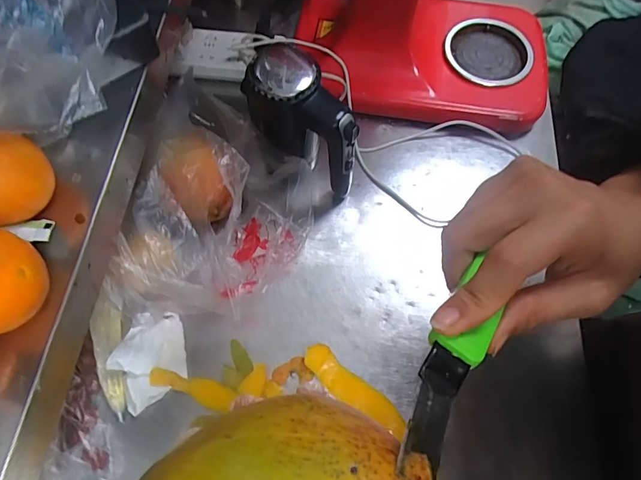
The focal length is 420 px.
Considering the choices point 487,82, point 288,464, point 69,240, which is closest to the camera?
point 288,464

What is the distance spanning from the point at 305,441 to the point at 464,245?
13.8 centimetres

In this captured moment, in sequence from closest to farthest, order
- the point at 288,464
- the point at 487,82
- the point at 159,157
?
the point at 288,464
the point at 159,157
the point at 487,82

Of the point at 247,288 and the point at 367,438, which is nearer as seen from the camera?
the point at 367,438

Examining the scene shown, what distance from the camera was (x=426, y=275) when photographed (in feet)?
1.79

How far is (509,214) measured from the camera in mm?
227

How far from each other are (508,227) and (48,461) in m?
0.41

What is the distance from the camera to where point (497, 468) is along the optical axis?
0.46m

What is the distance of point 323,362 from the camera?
488 mm

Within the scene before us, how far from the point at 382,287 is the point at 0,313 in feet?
1.28

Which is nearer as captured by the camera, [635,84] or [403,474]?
[403,474]

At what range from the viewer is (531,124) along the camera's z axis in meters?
0.62

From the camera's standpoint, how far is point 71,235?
1.075ft

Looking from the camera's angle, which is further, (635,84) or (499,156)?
(635,84)

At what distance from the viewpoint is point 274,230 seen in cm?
52.1

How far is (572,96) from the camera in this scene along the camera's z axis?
788mm

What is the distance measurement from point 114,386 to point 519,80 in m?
0.67

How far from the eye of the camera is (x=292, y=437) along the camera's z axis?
164mm

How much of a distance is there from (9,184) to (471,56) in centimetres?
60.2

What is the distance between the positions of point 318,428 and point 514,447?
388 mm

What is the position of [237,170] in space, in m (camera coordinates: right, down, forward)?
(-0.080, -0.067, 0.406)

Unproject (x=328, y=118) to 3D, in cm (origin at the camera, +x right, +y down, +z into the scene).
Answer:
(0.9, -13.2, 46.1)

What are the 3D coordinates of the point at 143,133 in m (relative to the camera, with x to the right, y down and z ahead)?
(-0.174, -0.105, 0.417)
